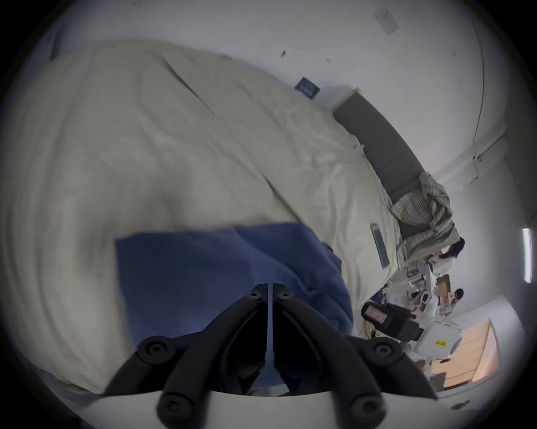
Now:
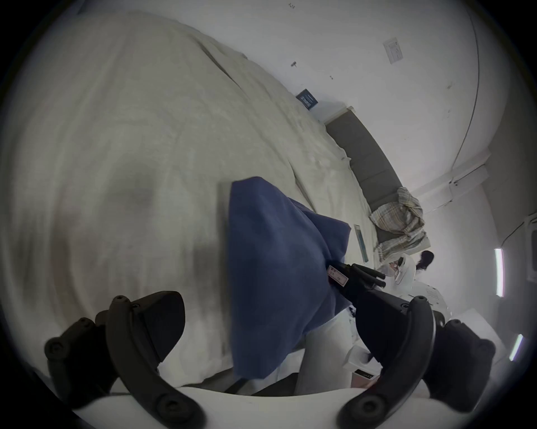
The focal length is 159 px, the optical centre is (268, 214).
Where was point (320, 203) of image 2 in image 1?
[313, 214]
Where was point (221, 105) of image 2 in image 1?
[170, 129]
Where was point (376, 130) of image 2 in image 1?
[389, 109]
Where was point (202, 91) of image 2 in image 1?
[148, 121]
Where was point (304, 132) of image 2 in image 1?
[298, 126]
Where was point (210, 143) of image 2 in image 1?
[147, 184]
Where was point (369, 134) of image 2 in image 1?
[380, 116]
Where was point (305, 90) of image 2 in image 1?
[304, 79]
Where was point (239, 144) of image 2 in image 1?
[186, 171]
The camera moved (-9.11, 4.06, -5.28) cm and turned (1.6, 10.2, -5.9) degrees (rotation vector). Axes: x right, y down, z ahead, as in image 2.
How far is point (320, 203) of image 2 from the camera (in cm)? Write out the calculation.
In image 1: (313, 214)
Lens distortion: small
Without the rotation = (313, 214) rotated by (-1.6, -10.2, 5.9) degrees = (283, 221)
Disparity in x = 283 - 320 = -37 px
Pixels from centre = 283 - 268 = 15 px
Depth = (focal length * move right - pixels from centre * move ahead) / disparity = (159 * (-9.11) - 15 * (-5.28)) / (-37) = (-1448.49 - (-79.2)) / (-37) = -1369.29 / (-37) = 37.0 cm
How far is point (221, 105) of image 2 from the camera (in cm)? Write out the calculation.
In image 1: (170, 129)
Lens distortion: too large to triangulate
Estimated depth ≈ 22.0 cm
